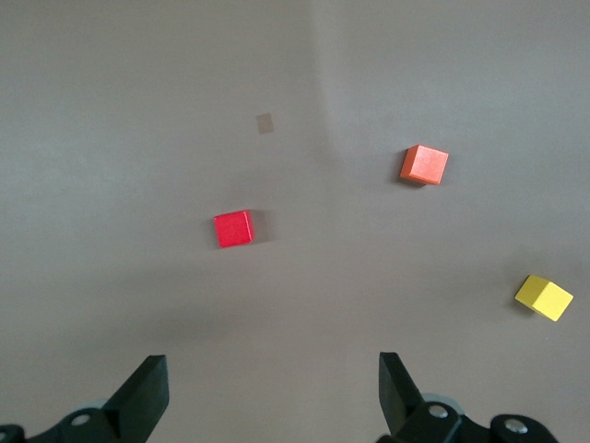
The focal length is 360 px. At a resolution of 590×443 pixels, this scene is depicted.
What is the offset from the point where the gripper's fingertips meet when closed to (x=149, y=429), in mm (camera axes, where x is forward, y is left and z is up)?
(-34, 44, -13)

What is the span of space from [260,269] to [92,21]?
464mm

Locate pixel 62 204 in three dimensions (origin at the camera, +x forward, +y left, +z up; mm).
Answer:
(571, 380, 34)

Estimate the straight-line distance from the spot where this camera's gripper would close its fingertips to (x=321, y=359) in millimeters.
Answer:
480

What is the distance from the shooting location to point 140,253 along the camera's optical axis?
0.583 metres

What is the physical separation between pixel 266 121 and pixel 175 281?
0.302 m

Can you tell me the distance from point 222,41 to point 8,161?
0.389m

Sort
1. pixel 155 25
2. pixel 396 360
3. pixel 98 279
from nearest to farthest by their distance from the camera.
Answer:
pixel 396 360
pixel 155 25
pixel 98 279

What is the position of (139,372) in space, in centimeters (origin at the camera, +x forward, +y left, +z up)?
(14.0, 6.2, -5.8)

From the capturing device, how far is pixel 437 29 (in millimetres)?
562

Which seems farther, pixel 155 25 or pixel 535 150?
pixel 535 150

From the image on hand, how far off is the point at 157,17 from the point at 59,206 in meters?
0.336

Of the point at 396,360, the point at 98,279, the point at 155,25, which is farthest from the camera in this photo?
the point at 98,279

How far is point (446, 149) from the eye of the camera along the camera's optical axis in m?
0.582

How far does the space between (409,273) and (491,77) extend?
13.60 inches

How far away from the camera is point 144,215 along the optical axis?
0.577 meters

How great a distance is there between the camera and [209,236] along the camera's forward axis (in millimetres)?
585

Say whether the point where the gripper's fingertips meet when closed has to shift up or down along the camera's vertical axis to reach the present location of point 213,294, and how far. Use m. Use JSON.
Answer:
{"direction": "down", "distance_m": 0.053}

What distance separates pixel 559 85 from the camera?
22.73 inches

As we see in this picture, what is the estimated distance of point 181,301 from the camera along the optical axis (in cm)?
59.4

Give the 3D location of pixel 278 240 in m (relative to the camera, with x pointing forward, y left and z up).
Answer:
(0.589, 0.031, -0.024)

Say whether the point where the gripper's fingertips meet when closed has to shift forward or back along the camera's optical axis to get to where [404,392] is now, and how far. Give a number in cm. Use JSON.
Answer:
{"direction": "back", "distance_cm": 4.6}

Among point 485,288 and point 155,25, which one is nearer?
point 155,25

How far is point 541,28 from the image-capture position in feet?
1.861

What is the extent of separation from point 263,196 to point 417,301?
31.5cm

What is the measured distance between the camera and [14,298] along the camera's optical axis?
0.584 m

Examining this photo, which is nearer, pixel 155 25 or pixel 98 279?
pixel 155 25
